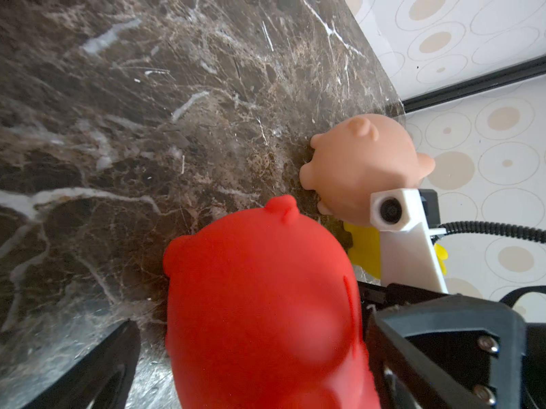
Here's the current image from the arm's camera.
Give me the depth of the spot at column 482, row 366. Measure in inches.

~5 inches.

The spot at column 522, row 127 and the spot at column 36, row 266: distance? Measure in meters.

~0.93 meters.

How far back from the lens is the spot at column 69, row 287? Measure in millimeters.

~103 millimeters.

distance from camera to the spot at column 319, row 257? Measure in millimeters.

~110 millimeters.

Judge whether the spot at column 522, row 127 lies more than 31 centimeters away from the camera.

Yes.

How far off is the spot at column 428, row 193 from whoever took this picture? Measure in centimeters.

~20 centimeters.

